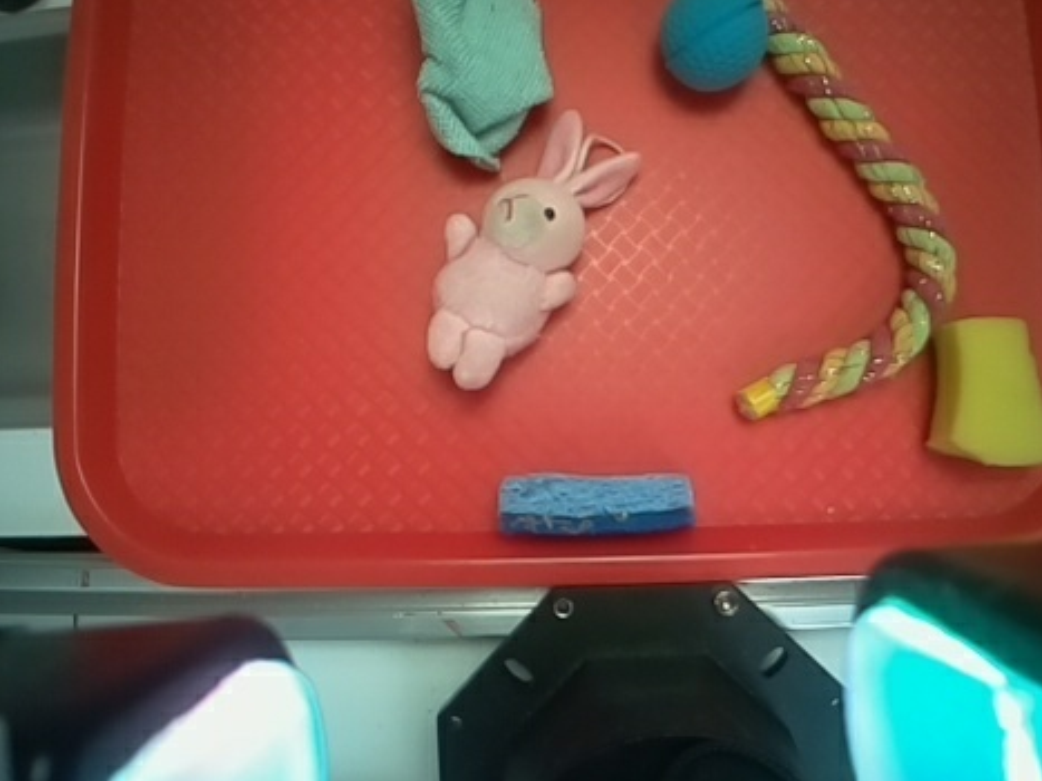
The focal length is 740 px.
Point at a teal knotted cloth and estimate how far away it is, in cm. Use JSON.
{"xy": [478, 36], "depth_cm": 25.3}
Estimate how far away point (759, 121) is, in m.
0.294
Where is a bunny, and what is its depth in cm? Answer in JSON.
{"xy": [509, 266], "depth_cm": 25.4}
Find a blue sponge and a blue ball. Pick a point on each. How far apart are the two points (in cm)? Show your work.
Blue sponge: pixel (596, 505), depth ~ 26.0 cm
Blue ball: pixel (712, 32), depth ~ 26.2 cm
Offset across the image ~ 17.5 cm
Depth offset = 26.2 - 26.0 = 0.2 cm
Straight-line distance = sqrt(offset across the image**2 + depth offset**2) = sqrt(17.5**2 + 0.2**2) = 17.5 cm
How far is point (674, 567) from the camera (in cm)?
26.8
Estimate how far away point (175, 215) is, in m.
0.287
